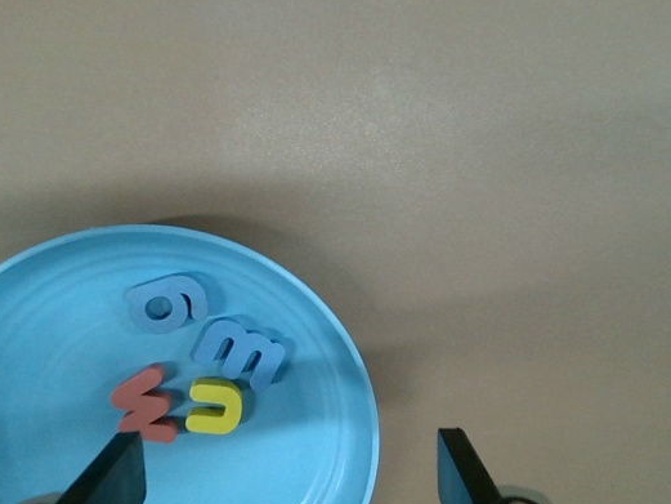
Q1. Depth estimate for the spot at pixel 347,190, please. Tell me briefly.
A1. Depth: 22.8 cm.

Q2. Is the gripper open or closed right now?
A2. It is open.

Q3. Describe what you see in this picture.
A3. A blue plate holding four foam letters, two blue, one red and one yellow, sits on a plain beige surface, with the gripper's two fingertips showing at the bottom edge.

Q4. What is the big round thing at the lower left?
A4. It is a blue plate.

Q5. What depth would a depth sensor at the camera report for the blue plate @ 39,330? Tell me briefly.
A5. Roughly 21.2 cm from the viewpoint.

Q6. How far does the yellow letter @ 219,406 lie from the point of view of this shot? Tell me briefly.
A6. The depth is 22.9 cm.

